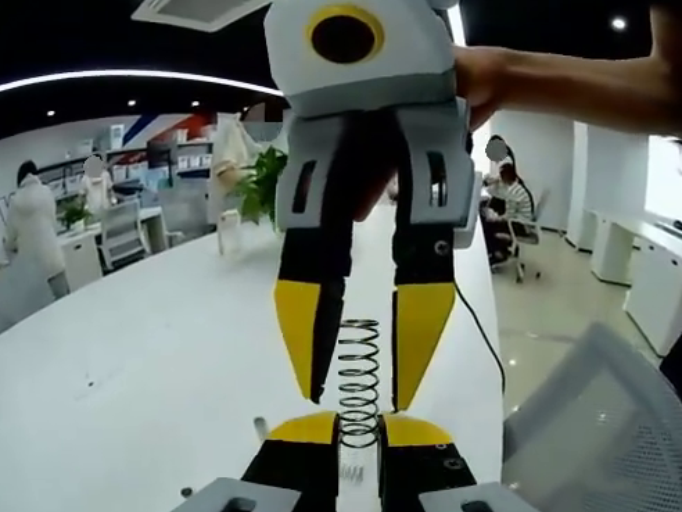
### Along the viewing direction, how far away is the surface at <295, 164>? Report lengths in cm. Round it. Write numbers in words.
thirteen centimetres

### Along the viewing direction, how far away is the surface at <272, 360>? Report lengths in cm. Round it. Write numbers in words.
forty-two centimetres

### Along the viewing direction, how far away is the surface at <169, 305>? Report lengths in cm. Round it. Write numbers in words.
sixty centimetres

### Along the viewing direction, how far away is the surface at <557, 200>? Report lengths in cm. Round it. Write numbers in words.
four hundred sixteen centimetres

### Along the viewing direction, how far away is the surface at <569, 153>? Report lengths in cm. Round it. Write numbers in words.
three hundred eighty-three centimetres

### Along the viewing direction, how far away is the surface at <514, 365>? Report lengths in cm. Round it. Write numbers in words.
one hundred forty centimetres

### How far away from the viewer does the surface at <126, 251> sit? Report lengths in cm. Round it. Write numbers in words.
two hundred thirty-nine centimetres

